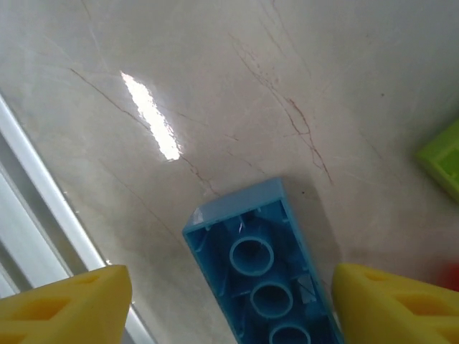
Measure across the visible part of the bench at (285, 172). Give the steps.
True span ~ 13.4 cm
Opposite edges: (51, 172), (422, 172)
Span in the image = 422 - 51 = 371 px
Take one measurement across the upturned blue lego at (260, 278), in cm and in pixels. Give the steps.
True span ~ 3.1 cm
Opposite edges: (214, 296), (310, 259)
Span in the image = sqrt((310 - 214)**2 + (296 - 259)**2) = 103 px
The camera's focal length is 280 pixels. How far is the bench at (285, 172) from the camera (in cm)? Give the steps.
Distance from the camera = focal length * true span / span in the image = 280 * 13.4 / 371 = 10.1 cm
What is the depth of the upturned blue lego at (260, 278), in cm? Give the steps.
Distance from the camera = focal length * true span / span in the image = 280 * 3.1 / 103 = 8.4 cm
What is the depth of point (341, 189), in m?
0.097
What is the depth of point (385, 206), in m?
0.097
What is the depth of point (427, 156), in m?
0.081
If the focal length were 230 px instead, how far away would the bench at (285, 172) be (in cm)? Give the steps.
Distance from the camera = focal length * true span / span in the image = 230 * 13.4 / 371 = 8.3 cm
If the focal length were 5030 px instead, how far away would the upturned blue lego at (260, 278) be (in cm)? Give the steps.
Distance from the camera = focal length * true span / span in the image = 5030 * 3.1 / 103 = 151.4 cm
